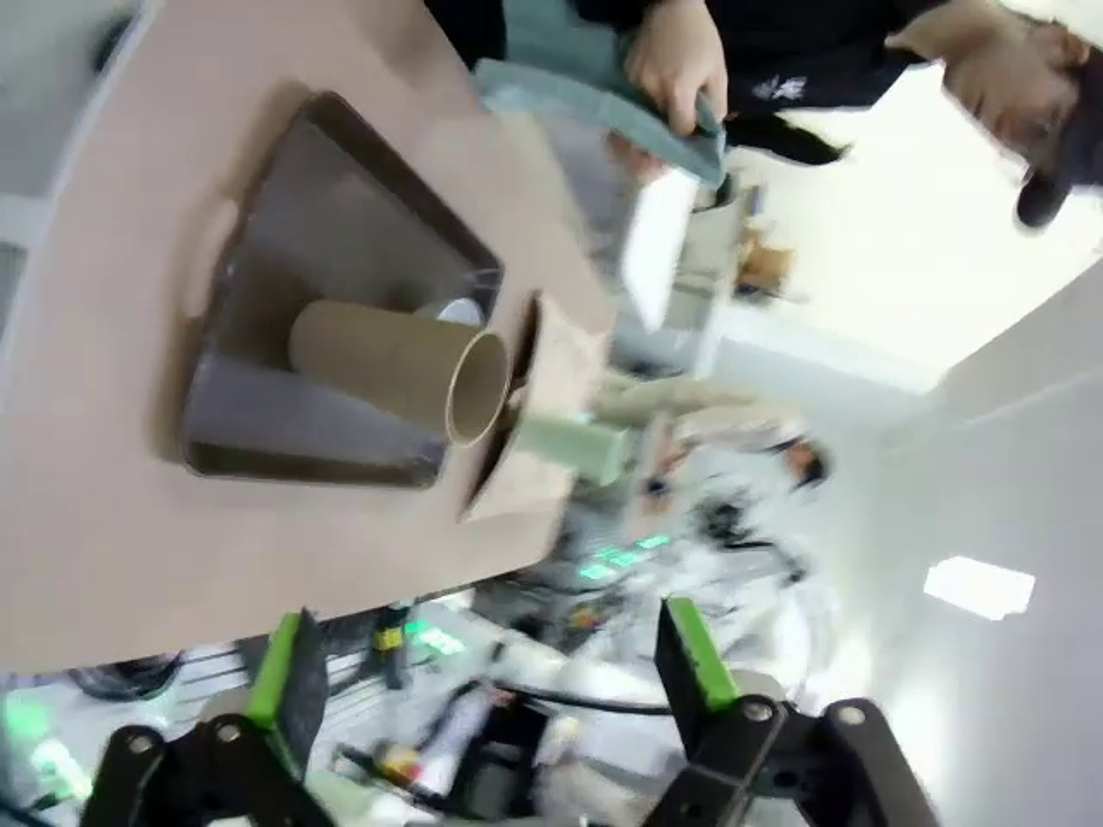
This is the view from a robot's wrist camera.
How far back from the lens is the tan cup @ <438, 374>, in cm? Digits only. 39.8
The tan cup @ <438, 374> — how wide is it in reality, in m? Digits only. 0.070
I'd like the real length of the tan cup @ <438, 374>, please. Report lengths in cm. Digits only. 17.2
